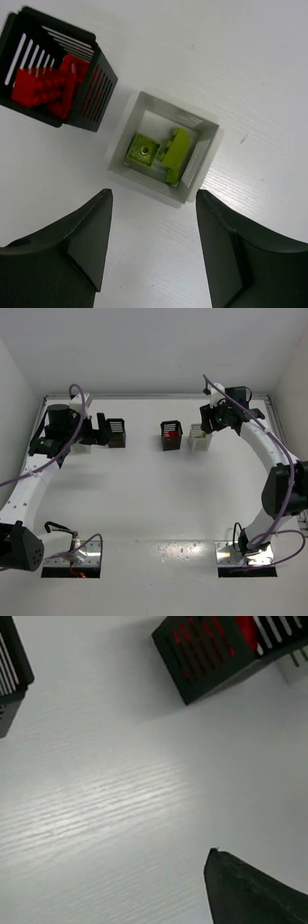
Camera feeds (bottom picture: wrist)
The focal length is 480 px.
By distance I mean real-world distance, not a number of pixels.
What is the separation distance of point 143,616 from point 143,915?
0.27 metres

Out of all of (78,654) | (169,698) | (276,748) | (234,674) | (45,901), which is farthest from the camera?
(276,748)

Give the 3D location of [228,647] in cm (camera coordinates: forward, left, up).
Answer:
(38.9, -5.6, 9.4)

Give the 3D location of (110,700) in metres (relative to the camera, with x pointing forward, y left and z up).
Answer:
(0.429, 0.039, 0.061)

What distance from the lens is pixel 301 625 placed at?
42.3 cm

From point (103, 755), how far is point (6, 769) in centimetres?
8.3

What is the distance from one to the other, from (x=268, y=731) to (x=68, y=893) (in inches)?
9.92

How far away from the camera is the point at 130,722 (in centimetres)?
43.3

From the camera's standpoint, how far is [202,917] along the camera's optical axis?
0.42 meters

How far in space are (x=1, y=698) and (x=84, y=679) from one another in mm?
145

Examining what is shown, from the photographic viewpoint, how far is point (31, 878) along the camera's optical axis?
0.37 meters

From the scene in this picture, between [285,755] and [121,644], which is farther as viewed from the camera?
[285,755]

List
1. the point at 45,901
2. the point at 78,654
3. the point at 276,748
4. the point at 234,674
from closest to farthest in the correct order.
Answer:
1. the point at 45,901
2. the point at 234,674
3. the point at 78,654
4. the point at 276,748

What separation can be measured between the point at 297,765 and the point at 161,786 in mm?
150

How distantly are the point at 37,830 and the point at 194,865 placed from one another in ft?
0.47

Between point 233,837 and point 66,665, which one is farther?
point 233,837

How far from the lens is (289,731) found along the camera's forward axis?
0.50 m

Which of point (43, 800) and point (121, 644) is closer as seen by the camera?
point (43, 800)

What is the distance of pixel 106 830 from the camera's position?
0.40 m

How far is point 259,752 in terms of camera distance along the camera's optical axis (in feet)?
1.59

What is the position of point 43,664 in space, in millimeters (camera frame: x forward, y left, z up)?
(411, 95, 90)

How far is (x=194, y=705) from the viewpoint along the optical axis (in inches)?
18.28

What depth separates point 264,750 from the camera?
1.595 feet
